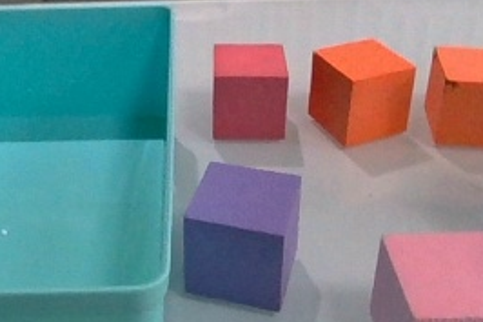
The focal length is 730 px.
Which sits closer to the camera, the block near <451, 308> or the pink cube near <249, 99>, in this frame?
A: the pink cube B: the block
B

Let's figure out how wide the pink cube near <249, 99> is.
A: 1.2 in B: 2.3 in
B

How far are the pink cube near <249, 99> and the block near <451, 308> from each other?
A: 10.3 in B: 79.6 in C: 20.3 in D: 40.2 in
A

